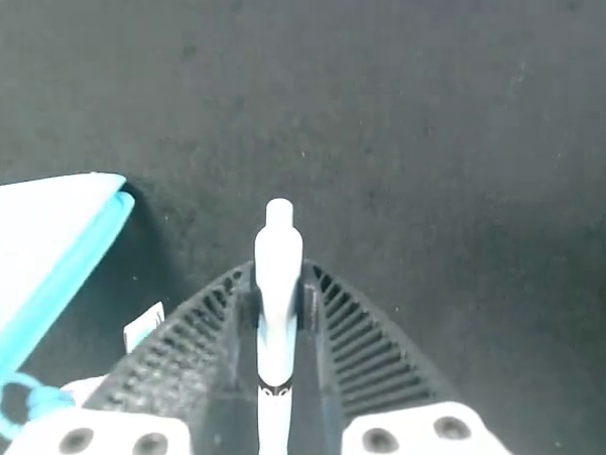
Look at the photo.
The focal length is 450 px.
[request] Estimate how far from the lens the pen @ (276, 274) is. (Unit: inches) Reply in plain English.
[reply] The camera sees the pen @ (276, 274) at a depth of 5.0 inches.
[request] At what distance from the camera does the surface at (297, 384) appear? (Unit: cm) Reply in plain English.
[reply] In camera coordinates, the surface at (297, 384) has a depth of 25.0 centimetres.
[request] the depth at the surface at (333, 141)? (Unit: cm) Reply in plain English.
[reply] The camera is separated from the surface at (333, 141) by 29.2 centimetres.
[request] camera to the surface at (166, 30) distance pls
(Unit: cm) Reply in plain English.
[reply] The depth of the surface at (166, 30) is 33.3 centimetres.
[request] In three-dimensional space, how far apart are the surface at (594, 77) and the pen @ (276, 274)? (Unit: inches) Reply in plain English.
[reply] distance from the surface at (594, 77) to the pen @ (276, 274) is roughly 10.5 inches
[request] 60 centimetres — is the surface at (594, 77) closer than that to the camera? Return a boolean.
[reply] True
